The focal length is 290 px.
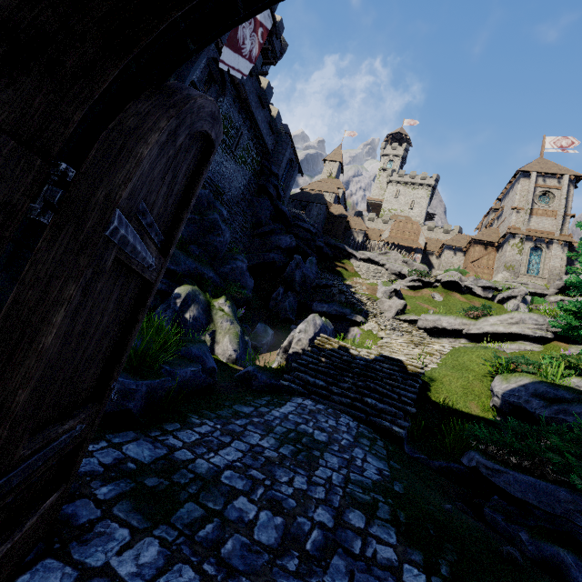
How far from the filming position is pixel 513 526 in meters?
4.48

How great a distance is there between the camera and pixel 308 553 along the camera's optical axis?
2.84 metres

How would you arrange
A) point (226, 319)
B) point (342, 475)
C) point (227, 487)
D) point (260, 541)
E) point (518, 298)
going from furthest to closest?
1. point (518, 298)
2. point (226, 319)
3. point (342, 475)
4. point (227, 487)
5. point (260, 541)

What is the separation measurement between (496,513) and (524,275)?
38.3m

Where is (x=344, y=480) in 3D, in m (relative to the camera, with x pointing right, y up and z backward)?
(0.77, -2.74, -4.20)

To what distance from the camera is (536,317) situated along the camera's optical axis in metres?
15.5

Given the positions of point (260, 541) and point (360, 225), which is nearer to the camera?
point (260, 541)

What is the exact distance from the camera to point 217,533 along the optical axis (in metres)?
2.67

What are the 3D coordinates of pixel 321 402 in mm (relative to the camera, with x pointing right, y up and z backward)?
(849, -3104, -8109)

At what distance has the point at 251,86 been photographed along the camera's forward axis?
24.4 meters

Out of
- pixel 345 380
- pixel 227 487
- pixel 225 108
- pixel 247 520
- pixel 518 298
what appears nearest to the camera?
pixel 247 520

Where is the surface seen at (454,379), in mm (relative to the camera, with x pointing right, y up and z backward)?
(6162, -3347, -10984)

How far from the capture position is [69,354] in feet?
5.05

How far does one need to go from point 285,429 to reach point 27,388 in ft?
16.4

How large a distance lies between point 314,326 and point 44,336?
1089 centimetres

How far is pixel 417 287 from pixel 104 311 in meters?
30.0

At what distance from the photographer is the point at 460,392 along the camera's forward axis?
10.4 meters

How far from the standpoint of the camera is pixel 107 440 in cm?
339

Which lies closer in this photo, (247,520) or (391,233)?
(247,520)

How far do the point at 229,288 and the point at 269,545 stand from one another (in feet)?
52.7

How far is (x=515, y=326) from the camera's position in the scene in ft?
51.5

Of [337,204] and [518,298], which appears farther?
[337,204]

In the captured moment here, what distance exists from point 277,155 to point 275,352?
2482cm
